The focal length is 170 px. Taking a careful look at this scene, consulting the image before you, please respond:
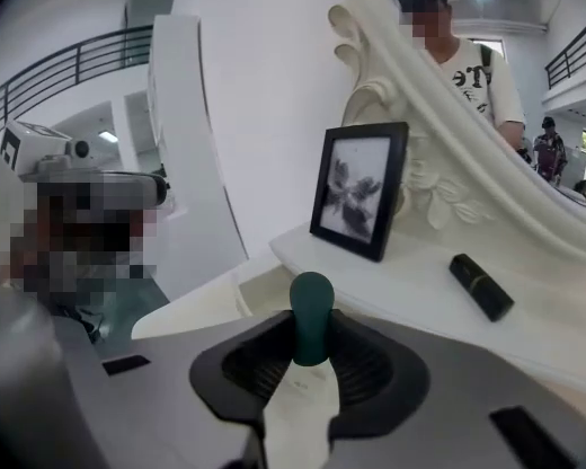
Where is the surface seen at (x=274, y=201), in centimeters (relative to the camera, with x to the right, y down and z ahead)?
(-6.4, -11.3, 57.6)

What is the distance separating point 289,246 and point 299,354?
155mm

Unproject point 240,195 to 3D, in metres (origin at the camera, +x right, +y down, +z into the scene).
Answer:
(-0.262, -0.191, 0.822)

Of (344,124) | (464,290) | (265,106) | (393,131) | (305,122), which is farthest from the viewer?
(265,106)

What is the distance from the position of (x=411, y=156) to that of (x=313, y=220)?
6.12 inches

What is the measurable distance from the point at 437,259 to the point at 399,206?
8.1cm

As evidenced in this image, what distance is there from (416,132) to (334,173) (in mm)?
113

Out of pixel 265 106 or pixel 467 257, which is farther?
pixel 265 106

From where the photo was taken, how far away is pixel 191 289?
3.455ft

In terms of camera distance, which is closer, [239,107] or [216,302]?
[216,302]

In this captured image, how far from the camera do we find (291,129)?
365 millimetres

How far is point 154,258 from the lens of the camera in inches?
34.10

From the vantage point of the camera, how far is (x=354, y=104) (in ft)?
0.589

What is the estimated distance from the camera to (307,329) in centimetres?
9.8

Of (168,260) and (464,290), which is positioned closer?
(464,290)

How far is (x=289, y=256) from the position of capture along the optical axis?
0.724ft

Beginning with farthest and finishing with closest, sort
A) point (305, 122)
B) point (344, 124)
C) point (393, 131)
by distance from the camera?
1. point (305, 122)
2. point (344, 124)
3. point (393, 131)

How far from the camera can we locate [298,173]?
1.362ft

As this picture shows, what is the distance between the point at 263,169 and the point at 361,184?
0.438m

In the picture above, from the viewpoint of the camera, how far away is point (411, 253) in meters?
0.177

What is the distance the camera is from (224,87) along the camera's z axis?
1.755ft

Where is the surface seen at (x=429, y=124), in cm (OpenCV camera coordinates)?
(13.6, -11.1, 12.1)

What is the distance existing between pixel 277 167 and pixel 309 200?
14.8cm
